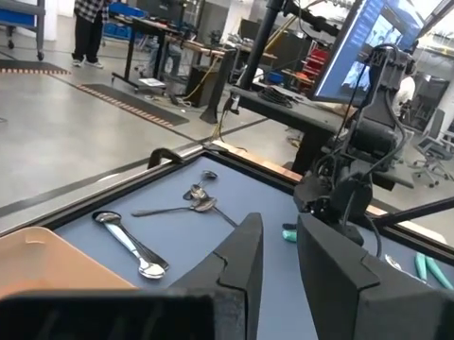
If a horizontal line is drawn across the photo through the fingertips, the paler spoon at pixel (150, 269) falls below it.
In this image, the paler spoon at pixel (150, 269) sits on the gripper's left.
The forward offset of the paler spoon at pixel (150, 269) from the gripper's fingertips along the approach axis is 0.261 m.
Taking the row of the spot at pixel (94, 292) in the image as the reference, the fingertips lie above it.
